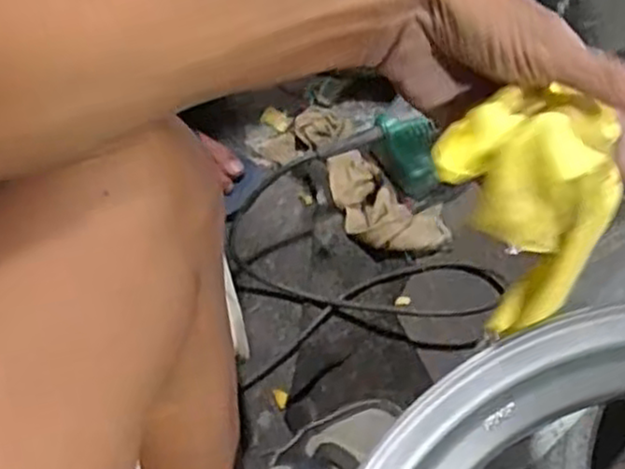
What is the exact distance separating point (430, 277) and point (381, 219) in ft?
0.28

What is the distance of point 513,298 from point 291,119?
579 millimetres

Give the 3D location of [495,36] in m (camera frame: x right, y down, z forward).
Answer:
(0.082, -0.089, 0.330)

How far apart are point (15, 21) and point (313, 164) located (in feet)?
1.97

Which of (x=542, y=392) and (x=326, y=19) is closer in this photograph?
(x=326, y=19)

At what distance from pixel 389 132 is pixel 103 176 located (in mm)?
493

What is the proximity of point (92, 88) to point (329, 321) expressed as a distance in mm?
517

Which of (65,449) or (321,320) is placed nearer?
(65,449)

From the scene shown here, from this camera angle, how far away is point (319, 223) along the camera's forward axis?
2.679ft

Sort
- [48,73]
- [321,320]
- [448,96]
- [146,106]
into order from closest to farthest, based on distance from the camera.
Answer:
1. [48,73]
2. [146,106]
3. [448,96]
4. [321,320]

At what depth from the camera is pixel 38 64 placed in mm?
281

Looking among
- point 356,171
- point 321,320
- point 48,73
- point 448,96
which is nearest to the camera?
point 48,73

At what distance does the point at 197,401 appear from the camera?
0.43 m

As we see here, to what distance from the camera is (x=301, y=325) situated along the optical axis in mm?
779

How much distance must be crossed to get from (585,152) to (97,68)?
8.12 inches

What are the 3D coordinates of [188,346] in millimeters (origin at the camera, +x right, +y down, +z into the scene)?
(-66, 60, 399)

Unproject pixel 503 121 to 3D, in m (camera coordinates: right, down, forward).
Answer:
(0.087, -0.051, 0.334)

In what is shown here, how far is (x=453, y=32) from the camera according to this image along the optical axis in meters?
0.34

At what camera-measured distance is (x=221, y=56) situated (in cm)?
31.8

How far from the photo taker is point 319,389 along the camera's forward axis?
75.2 centimetres

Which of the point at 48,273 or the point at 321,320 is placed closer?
the point at 48,273

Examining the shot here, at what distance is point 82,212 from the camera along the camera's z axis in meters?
0.32

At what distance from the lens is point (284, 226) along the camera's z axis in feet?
2.77
